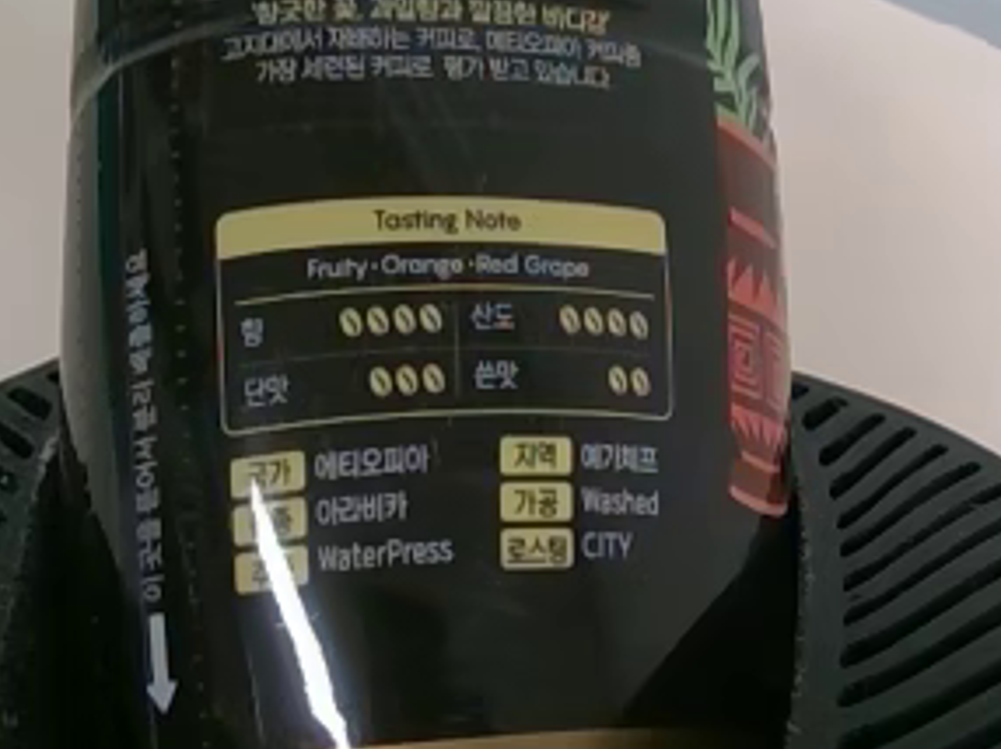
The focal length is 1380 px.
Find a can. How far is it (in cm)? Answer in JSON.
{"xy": [425, 295], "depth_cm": 9.4}
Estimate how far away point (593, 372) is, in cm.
9.6
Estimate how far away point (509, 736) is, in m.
0.090
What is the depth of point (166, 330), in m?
0.095
